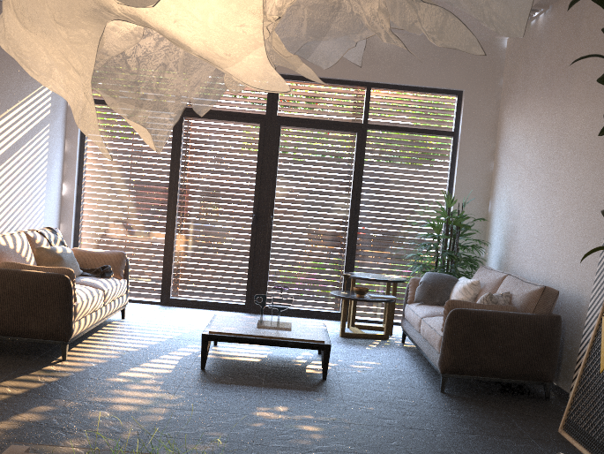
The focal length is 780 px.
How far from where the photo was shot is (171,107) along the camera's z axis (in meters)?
1.29

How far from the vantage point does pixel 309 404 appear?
546 cm

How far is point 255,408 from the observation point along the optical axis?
5.22 meters

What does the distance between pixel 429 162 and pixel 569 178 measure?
9.56ft

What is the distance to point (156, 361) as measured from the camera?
20.9 feet

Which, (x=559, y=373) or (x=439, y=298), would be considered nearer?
(x=559, y=373)

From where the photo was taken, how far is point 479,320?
6120mm

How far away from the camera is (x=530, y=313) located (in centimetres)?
627

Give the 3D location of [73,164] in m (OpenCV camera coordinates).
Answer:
(-2.73, -0.74, 9.39)

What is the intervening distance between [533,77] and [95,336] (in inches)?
201

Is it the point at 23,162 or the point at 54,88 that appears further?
the point at 23,162

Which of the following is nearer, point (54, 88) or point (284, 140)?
point (54, 88)

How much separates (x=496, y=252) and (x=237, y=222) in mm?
3116

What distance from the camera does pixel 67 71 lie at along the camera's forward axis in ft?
3.34

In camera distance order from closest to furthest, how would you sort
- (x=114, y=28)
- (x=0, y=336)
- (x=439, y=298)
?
(x=114, y=28)
(x=0, y=336)
(x=439, y=298)

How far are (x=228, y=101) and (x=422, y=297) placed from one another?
3499 millimetres

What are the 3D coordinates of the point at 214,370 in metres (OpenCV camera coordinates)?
(-0.70, 1.16, 6.25)

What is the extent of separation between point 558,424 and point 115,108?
5056 mm

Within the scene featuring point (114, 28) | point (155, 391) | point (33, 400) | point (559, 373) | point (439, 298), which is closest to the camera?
point (114, 28)

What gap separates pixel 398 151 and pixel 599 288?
4294mm

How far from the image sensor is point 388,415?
210 inches

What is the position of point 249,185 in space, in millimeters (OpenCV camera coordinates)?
(-648, -500, 9598)

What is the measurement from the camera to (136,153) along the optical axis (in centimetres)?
957
